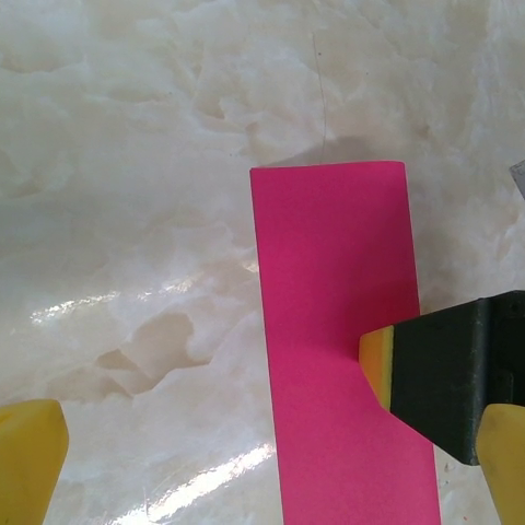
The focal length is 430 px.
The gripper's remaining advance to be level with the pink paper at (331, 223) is 148 mm.
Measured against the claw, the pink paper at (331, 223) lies right.
